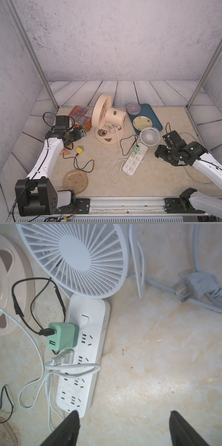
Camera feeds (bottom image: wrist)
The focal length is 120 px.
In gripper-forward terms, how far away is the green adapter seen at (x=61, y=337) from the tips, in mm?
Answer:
Roughly 111 mm
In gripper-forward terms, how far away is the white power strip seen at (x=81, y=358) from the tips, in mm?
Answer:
Roughly 132 mm
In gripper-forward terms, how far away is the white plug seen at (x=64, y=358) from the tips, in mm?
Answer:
Roughly 120 mm
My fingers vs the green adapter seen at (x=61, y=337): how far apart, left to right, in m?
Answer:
0.100 m to the left
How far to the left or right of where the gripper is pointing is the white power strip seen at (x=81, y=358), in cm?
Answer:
8.3 cm to the left
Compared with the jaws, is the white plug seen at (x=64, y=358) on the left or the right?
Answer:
Left
